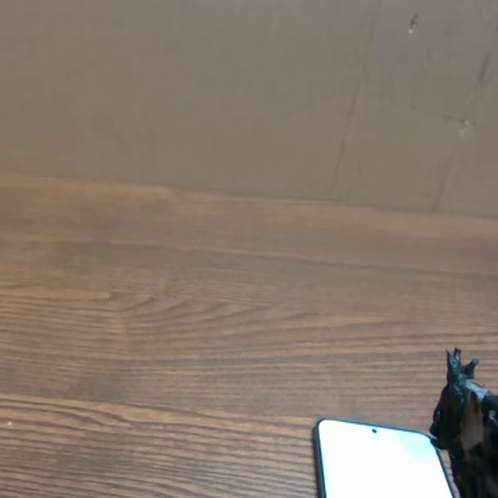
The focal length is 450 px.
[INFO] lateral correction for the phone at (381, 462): Right.
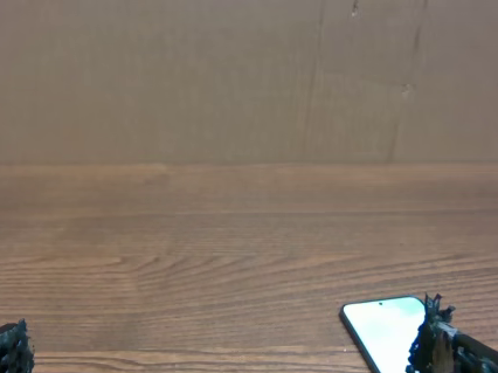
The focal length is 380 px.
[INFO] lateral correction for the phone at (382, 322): Right.
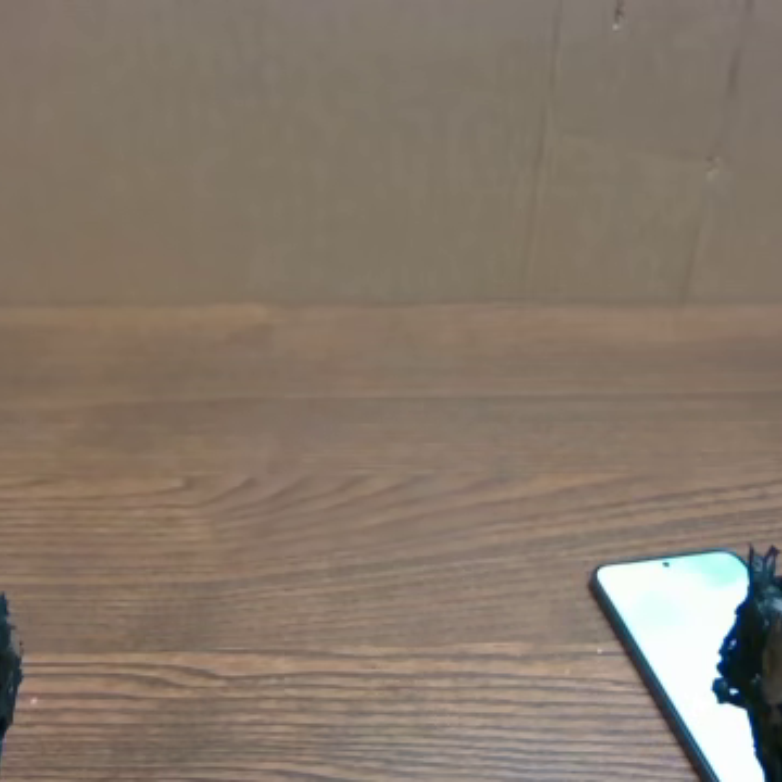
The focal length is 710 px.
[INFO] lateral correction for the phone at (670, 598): Right.
